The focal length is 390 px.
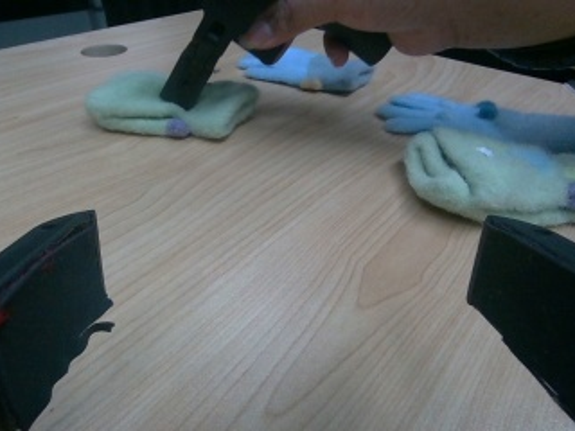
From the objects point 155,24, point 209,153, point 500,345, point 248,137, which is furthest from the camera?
point 155,24

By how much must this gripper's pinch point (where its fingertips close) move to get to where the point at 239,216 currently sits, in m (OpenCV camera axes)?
(-0.024, -0.007, 0.089)

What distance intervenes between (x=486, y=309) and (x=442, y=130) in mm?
165

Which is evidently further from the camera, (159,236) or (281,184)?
(281,184)

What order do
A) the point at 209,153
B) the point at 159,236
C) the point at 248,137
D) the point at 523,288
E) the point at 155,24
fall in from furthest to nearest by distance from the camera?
1. the point at 155,24
2. the point at 248,137
3. the point at 209,153
4. the point at 159,236
5. the point at 523,288

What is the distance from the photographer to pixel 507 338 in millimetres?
88

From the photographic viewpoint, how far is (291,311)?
158 mm

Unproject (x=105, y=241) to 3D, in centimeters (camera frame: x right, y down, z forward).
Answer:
(-8.8, 1.3, 18.0)

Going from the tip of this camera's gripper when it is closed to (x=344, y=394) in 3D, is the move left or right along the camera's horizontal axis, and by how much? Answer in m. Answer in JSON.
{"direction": "right", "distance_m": 0.020}

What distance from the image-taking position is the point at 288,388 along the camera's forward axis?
0.133 metres

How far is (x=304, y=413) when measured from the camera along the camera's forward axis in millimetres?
127

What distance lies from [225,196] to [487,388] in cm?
14.7

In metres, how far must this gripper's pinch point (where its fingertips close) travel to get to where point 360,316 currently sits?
0.064

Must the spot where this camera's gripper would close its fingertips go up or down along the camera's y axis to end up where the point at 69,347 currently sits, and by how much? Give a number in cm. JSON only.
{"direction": "down", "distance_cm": 1.9}

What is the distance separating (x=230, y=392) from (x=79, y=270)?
74 millimetres

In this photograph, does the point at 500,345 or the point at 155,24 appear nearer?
the point at 500,345

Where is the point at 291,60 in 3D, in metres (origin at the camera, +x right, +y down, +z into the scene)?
(0.003, -0.151, 0.381)

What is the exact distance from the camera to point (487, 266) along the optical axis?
9.2cm

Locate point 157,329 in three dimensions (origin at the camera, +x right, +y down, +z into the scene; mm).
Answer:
(-50, 44, 145)

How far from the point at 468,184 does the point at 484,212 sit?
1.6cm

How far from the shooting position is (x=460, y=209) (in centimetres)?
20.9

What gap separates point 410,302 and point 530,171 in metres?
0.106

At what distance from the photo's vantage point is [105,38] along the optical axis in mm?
451

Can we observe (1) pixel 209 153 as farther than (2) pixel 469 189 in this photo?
Yes

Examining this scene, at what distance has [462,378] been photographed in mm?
143

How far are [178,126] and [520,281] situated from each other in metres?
0.226

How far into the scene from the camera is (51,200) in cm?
20.1
